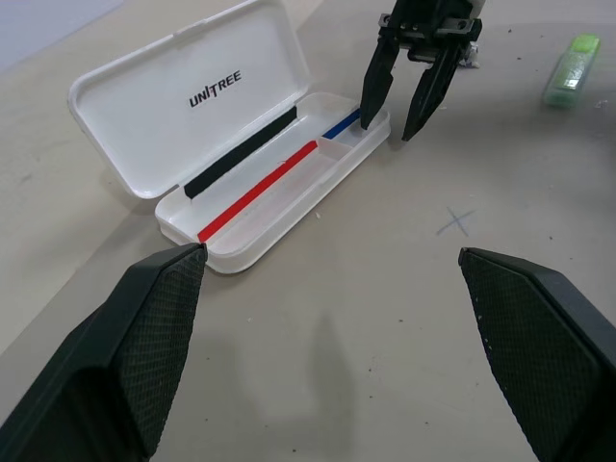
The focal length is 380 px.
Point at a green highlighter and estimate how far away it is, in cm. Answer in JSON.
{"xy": [563, 90], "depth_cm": 29.9}
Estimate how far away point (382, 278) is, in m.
0.216
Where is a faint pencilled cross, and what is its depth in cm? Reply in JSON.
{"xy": [456, 218], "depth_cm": 23.8}
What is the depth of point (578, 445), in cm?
6.2
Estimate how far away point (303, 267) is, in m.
0.228
